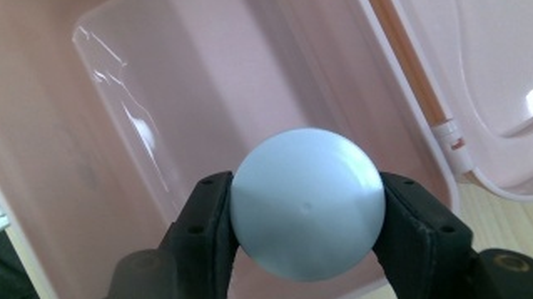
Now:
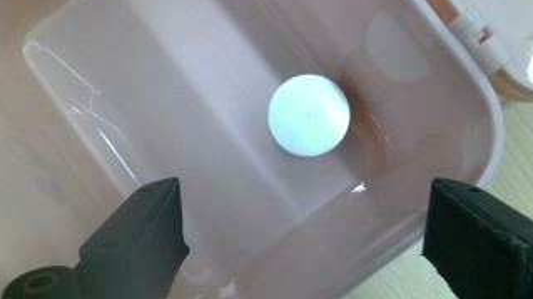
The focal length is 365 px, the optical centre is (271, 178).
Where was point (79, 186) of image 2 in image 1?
[108, 170]
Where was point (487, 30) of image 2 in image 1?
[461, 140]
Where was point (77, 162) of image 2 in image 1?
[108, 147]
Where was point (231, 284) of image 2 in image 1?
hidden
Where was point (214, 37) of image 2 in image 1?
[246, 51]
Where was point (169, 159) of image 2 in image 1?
[187, 154]
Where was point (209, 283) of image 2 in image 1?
hidden
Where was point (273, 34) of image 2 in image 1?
[299, 58]
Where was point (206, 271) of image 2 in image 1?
hidden
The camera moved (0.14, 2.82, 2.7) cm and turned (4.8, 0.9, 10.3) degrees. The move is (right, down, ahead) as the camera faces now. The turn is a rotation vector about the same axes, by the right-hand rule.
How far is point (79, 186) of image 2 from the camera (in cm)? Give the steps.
Same point in image 1: (108, 170)
Lens distortion: small
Corrected for the turn = (108, 170) rotated by (-4.8, -0.9, -10.3) degrees = (104, 231)
Shift in y = 231 - 186 = 45 px
Pixels from centre = 231 - 178 = 53 px
Depth = (focal length * move down - pixels from centre * move ahead) / shift = (365 * 2.82 - 53 * 2.7) / 45 = (1029.3 - 143.1) / 45 = 886.2 / 45 = 19.7 cm
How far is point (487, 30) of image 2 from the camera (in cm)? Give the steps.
Same point in image 1: (461, 140)
Lens distortion: small
Corrected for the turn = (461, 140) rotated by (-4.8, -0.9, -10.3) degrees = (445, 138)
Shift in y = 138 - 30 = 108 px
Pixels from centre = 138 - 178 = -40 px
Depth = (focal length * move down - pixels from centre * move ahead) / shift = (365 * 2.82 - (-40) * 2.7) / 108 = (1029.3 - (-108)) / 108 = 1137.3 / 108 = 10.5 cm
